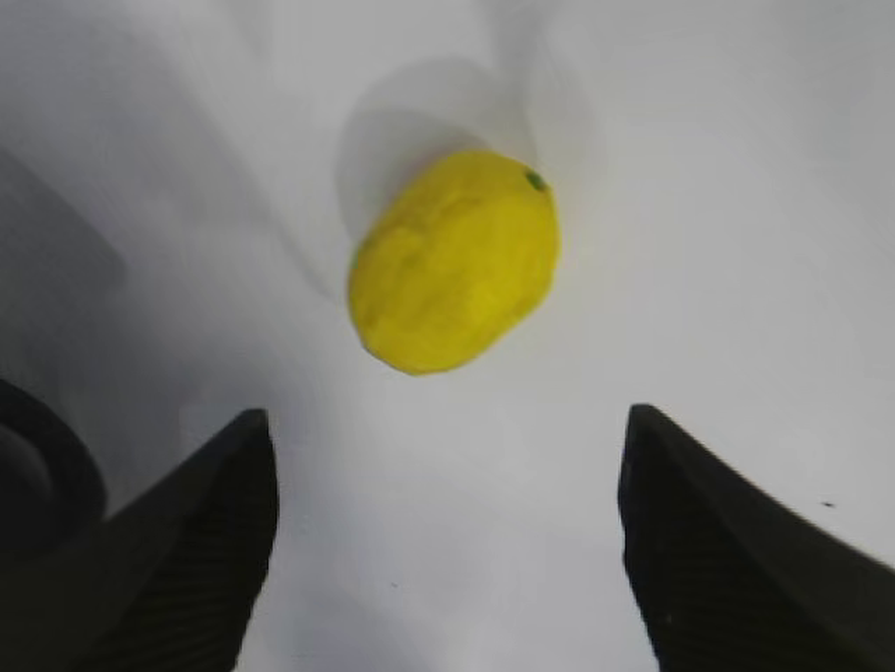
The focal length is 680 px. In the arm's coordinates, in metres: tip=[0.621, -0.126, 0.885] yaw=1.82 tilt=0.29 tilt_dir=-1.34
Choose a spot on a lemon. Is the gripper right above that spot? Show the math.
Lemon: pixel (456, 262)
Spot straight below the gripper: (503, 326)
Error right in the picture ≈ -0.012 m
Error up in the picture ≈ 0.015 m
Picture right, in the arm's axes = (cos(yaw), sin(yaw)) = (cos(1.82), sin(1.82)) = (-0.247, 0.969)
Picture up, in the arm's axes = (-sin(yaw), cos(yaw)) = (-0.969, -0.247)
Move = error right · picture right + error up · picture up = -0.012 · (-0.247, 0.969) + 0.015 · (-0.969, -0.247) = (-0.012, -0.015) m
Goal = tip + move = (0.621, -0.126) + (-0.012, -0.015) = (0.609, -0.141) m
Distance to move = √((-0.012)² + (-0.015)²) = 0.019 m
Lined up (within 0.02 m)? 0.019 < 0.02, so yes
